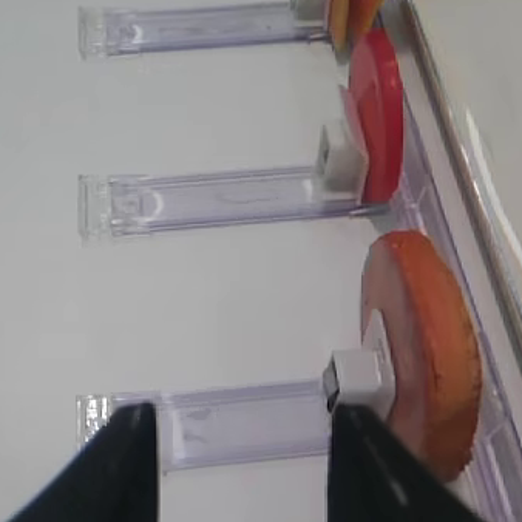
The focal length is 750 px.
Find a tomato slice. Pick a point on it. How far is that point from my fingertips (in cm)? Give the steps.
Where the fingertips would meet: pixel (244, 435), depth ≈ 12.1 cm
Tomato slice: pixel (376, 94), depth ≈ 34.3 cm
Forward = object depth − fingertip depth = 34.3 − 12.1 = 22.2 cm
Right of the fingertips ≈ 6.1 cm
Down from the fingertips ≈ -10.3 cm
Straight-line distance = √(forward² + right² + down²) = √(22.2² + 6.1² + (-10.3)²) = 25.2 cm
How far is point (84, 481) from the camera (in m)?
0.091
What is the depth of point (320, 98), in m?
0.442
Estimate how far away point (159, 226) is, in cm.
39.1
